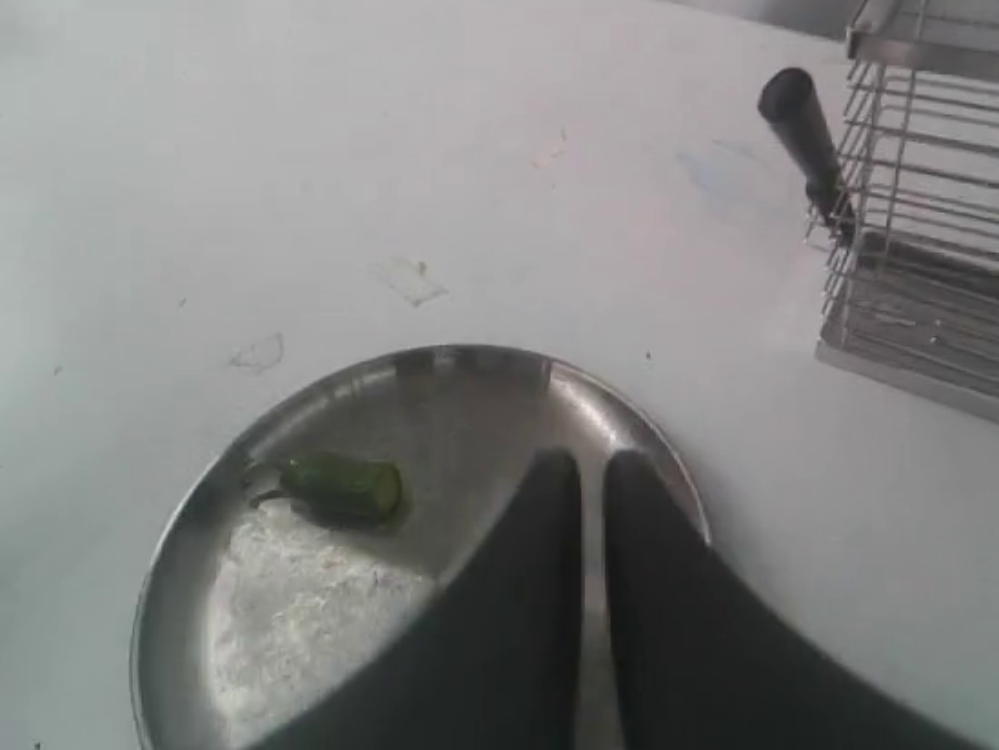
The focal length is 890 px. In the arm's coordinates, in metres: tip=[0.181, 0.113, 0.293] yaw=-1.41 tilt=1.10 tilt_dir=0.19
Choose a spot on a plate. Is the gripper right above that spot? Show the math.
Plate: at (202, 554)
Where the gripper would land: below the picture
Error right in the picture ≈ -0.190 m
Error up in the picture ≈ 0.138 m
Picture right, in the arm's axes = (cos(yaw), sin(yaw)) = (cos(-1.41), sin(-1.41)) = (0.160, -0.987)
Picture up, in the arm's axes = (-sin(yaw), cos(yaw)) = (0.987, 0.160)
Move = error right · picture right + error up · picture up = -0.190 · (0.160, -0.987) + 0.138 · (0.987, 0.160) = (0.106, 0.210) m
Goal = tip + move = (0.181, 0.113) + (0.106, 0.210) = (0.287, 0.323) m
Distance to move = √(0.106² + 0.210²) = 0.235 m
Lined up (within 0.02 m)? 0.235 ≥ 0.02, so no
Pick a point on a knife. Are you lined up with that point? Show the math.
Knife: at (807, 142)
Where the gripper would land: below the picture
Error right in the picture ≈ 0.092 m
Error up in the picture ≈ 0.245 m
Picture right, in the arm's axes = (cos(yaw), sin(yaw)) = (cos(-1.41), sin(-1.41)) = (0.160, -0.987)
Picture up, in the arm's axes = (-sin(yaw), cos(yaw)) = (0.987, 0.160)
Move = error right · picture right + error up · picture up = 0.092 · (0.160, -0.987) + 0.245 · (0.987, 0.160) = (0.257, -0.052) m
Goal = tip + move = (0.181, 0.113) + (0.257, -0.052) = (0.438, 0.061) m
Distance to move = √(0.257² + (-0.052)²) = 0.262 m
Lined up (within 0.02 m)? 0.262 ≥ 0.02, so no
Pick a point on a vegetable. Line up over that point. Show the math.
Vegetable: at (340, 489)
Where the gripper would land: below the picture
Error right in the picture ≈ -0.129 m
Error up in the picture ≈ 0.170 m
Picture right, in the arm's axes = (cos(yaw), sin(yaw)) = (cos(-1.41), sin(-1.41)) = (0.160, -0.987)
Picture up, in the arm's axes = (-sin(yaw), cos(yaw)) = (0.987, 0.160)
Move = error right · picture right + error up · picture up = -0.129 · (0.160, -0.987) + 0.170 · (0.987, 0.160) = (0.147, 0.155) m
Goal = tip + move = (0.181, 0.113) + (0.147, 0.155) = (0.328, 0.268) m
Distance to move = √(0.147² + 0.155²) = 0.214 m
Lined up already (within 0.02 m)? 0.214 ≥ 0.02, so no
